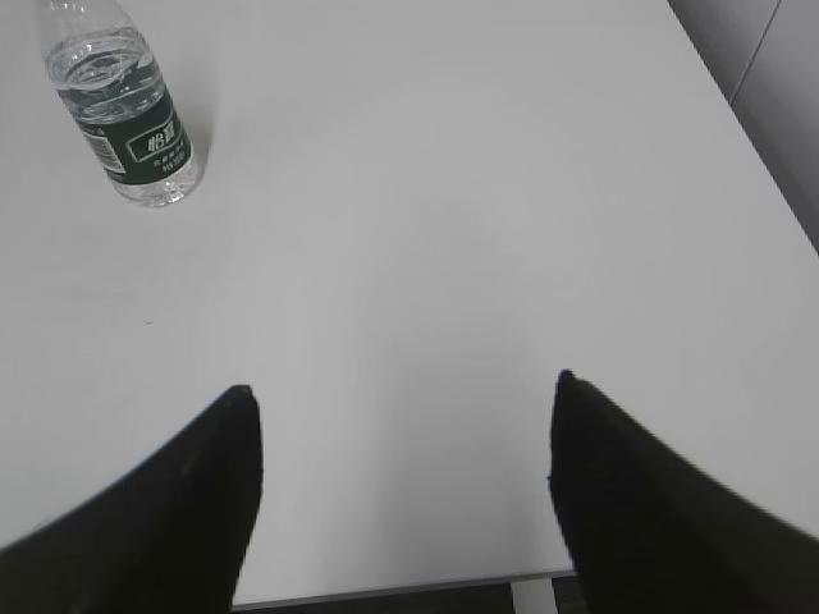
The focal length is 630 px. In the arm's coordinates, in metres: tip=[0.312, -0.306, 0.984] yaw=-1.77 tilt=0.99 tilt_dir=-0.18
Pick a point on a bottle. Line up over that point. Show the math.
Bottle: pixel (124, 115)
Where the gripper would land: (412, 578)
Gap right in the picture ~ -0.169 m
Gap up in the picture ~ 0.250 m
Picture right, in the arm's axes = (cos(yaw), sin(yaw)) = (cos(-1.77), sin(-1.77)) = (-0.198, -0.980)
Picture up, in the arm's axes = (-sin(yaw), cos(yaw)) = (0.980, -0.198)
Move = gap right * picture right + gap up * picture up = -0.169 * (-0.198, -0.980) + 0.250 * (0.980, -0.198) = (0.278, 0.116) m
Goal = tip + move = (0.312, -0.306) + (0.278, 0.116) = (0.590, -0.190) m
Distance to move = sqrt(0.278**2 + 0.116**2) = 0.301 m
Already lined up (within 0.02 m)? 0.301 >= 0.02, so no
